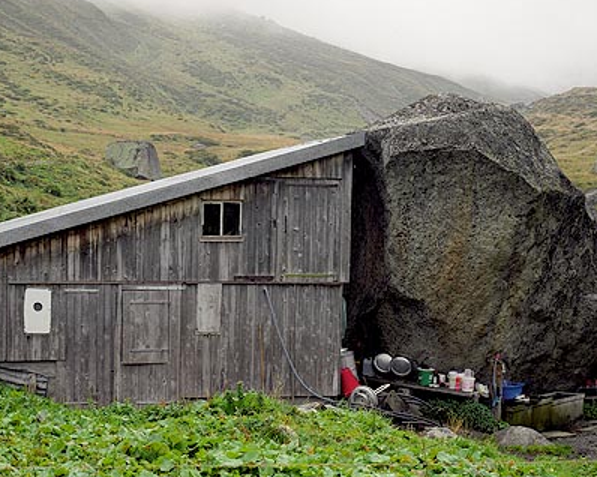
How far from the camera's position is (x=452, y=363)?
23.1 m

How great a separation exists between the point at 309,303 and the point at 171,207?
4737mm

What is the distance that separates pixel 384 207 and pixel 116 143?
56168mm

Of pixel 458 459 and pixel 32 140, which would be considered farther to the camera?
pixel 32 140

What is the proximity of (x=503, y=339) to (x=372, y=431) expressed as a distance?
28.0ft

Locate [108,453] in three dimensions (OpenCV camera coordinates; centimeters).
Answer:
(-292, 331, 1156)

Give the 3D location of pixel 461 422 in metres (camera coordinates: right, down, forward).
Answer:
(4.60, 5.20, 21.35)

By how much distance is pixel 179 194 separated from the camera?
772 inches

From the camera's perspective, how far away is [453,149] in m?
21.9

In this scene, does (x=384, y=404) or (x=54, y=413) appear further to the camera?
(x=384, y=404)

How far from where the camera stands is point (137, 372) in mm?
19851

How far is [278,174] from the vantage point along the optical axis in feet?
68.8

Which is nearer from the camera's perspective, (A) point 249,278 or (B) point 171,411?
(B) point 171,411

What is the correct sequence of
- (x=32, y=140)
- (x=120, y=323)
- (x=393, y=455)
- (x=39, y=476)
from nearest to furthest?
(x=39, y=476), (x=393, y=455), (x=120, y=323), (x=32, y=140)

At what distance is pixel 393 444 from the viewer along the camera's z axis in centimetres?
1477

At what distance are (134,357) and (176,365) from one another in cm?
117

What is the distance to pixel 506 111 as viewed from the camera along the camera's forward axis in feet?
77.7

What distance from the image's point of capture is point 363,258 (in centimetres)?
2385

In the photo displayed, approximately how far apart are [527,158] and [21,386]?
1562 cm

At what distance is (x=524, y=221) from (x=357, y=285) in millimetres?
5460

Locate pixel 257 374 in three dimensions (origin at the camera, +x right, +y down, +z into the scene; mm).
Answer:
(-1147, 3770, 20912)

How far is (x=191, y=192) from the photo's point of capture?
778 inches

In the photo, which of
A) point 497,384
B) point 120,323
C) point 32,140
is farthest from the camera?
point 32,140
